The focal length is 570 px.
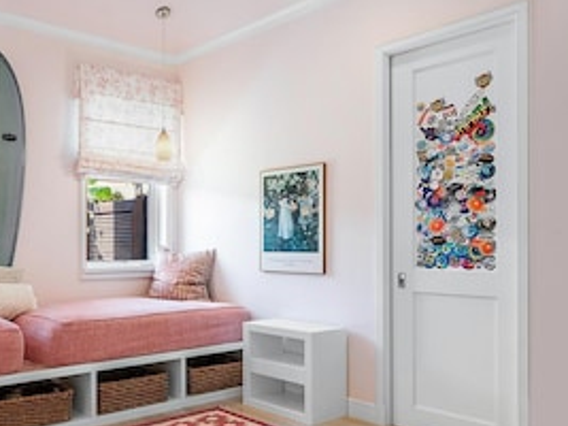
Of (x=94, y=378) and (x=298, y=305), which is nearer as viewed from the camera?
(x=94, y=378)

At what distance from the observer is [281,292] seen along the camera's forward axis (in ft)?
13.7

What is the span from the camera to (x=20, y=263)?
3.77 m

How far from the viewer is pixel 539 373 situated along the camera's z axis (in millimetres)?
3160

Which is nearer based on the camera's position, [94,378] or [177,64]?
[94,378]

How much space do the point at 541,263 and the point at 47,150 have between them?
3144mm

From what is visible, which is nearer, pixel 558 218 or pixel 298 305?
pixel 558 218

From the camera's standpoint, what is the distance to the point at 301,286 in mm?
4103

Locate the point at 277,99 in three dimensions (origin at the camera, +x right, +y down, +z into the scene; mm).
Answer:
(-95, -813, 4303)

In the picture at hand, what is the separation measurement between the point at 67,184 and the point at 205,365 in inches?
67.6

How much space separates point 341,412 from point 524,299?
50.6 inches

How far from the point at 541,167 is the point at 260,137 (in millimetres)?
1866

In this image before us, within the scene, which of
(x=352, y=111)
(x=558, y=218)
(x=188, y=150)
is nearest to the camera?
(x=558, y=218)

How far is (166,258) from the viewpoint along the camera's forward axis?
179 inches

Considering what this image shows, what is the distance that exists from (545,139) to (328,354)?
1.63 metres

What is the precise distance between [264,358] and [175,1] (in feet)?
8.45

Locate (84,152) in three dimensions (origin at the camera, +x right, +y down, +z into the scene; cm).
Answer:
(-154, -47, 418)

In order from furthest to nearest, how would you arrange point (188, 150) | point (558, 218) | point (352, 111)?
1. point (188, 150)
2. point (352, 111)
3. point (558, 218)

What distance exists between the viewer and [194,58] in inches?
193

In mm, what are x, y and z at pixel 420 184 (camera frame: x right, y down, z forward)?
(728, -154, 3655)

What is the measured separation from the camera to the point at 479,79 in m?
3.48

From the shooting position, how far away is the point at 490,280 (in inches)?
133

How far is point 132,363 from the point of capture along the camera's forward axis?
3.40m
